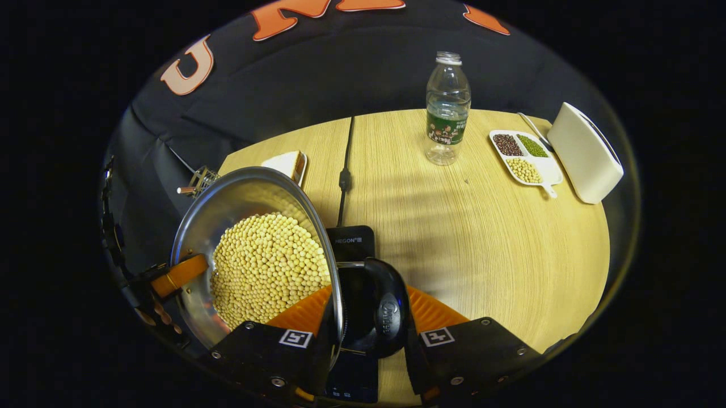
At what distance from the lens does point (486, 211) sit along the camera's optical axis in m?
0.254

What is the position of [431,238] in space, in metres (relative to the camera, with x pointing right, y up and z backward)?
(0.103, -0.053, -0.260)

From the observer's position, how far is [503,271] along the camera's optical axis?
0.667 ft

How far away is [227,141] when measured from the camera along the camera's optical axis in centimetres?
48.9

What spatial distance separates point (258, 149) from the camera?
465 mm

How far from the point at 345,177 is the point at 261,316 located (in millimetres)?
283

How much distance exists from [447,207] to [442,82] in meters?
0.217

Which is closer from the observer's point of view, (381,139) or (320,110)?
(381,139)

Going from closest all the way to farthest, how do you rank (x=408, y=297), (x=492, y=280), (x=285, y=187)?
(x=408, y=297) → (x=285, y=187) → (x=492, y=280)

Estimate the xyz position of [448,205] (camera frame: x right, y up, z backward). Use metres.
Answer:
(0.140, 0.004, -0.276)

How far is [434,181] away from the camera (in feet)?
0.994

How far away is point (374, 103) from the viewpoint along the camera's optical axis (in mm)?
433

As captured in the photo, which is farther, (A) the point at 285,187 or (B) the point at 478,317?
(B) the point at 478,317

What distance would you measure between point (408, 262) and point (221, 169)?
65.6 centimetres

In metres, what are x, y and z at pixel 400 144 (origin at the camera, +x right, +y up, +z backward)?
(0.078, 0.153, -0.360)

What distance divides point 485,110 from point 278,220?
59.1cm

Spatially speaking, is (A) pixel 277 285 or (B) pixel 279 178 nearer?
(B) pixel 279 178

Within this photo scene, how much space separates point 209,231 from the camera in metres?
0.193

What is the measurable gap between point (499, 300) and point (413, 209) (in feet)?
0.737

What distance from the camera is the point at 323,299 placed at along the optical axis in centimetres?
11.3

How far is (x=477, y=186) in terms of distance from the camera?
0.278 meters

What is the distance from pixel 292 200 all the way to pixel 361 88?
0.419m

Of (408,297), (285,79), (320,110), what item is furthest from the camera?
(320,110)
